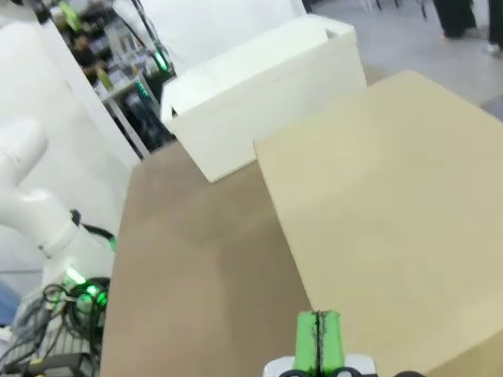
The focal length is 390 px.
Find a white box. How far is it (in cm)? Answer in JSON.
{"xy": [256, 95], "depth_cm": 59.2}
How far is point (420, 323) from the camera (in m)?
0.194
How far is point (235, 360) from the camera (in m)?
0.371
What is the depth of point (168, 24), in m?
1.615
